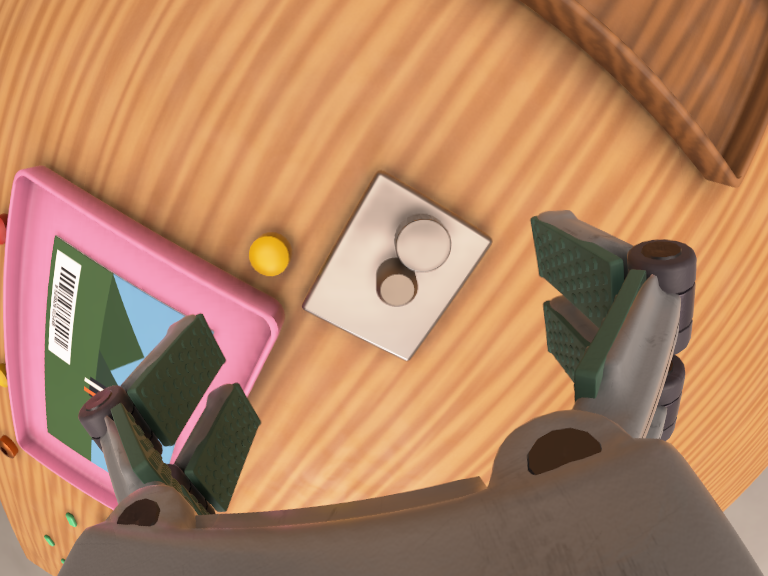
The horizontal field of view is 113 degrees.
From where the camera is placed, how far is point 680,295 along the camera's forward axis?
2.44 inches

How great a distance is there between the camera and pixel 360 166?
0.797 ft

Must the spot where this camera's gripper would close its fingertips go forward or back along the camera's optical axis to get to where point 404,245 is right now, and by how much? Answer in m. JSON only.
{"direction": "forward", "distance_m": 0.105}

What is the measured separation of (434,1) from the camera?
0.658 ft

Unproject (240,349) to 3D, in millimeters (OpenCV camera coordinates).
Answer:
(-112, 48, 288)

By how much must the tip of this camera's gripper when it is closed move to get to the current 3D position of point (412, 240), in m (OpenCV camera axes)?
(0.019, -0.044, 0.103)

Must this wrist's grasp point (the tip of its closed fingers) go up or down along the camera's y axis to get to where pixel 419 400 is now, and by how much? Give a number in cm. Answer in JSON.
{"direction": "down", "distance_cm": 7.8}

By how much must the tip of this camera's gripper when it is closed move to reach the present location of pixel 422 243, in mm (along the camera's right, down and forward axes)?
(25, -42, 104)

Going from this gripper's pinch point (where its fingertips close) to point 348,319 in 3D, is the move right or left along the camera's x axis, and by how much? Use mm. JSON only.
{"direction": "left", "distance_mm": 23}

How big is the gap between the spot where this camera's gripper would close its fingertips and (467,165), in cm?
16.0

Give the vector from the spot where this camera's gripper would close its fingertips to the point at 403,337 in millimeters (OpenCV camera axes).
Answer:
(15, 20, 147)

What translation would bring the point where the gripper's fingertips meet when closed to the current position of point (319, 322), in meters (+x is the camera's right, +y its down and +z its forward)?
(-0.046, 0.010, 0.157)

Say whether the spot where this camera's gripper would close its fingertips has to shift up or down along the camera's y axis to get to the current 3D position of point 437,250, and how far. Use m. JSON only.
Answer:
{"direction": "up", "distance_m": 0.038}

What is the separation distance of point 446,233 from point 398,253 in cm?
3.1

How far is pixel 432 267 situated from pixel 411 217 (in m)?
0.033

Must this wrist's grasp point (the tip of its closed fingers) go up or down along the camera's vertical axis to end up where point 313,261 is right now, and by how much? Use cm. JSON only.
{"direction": "up", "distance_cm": 3.4}

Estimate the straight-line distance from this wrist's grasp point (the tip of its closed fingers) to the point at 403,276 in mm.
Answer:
107

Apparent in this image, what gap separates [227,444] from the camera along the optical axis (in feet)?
0.375

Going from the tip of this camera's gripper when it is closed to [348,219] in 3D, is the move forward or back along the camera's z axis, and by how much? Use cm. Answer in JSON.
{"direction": "forward", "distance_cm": 12.1}

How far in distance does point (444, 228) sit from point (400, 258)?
0.032 m
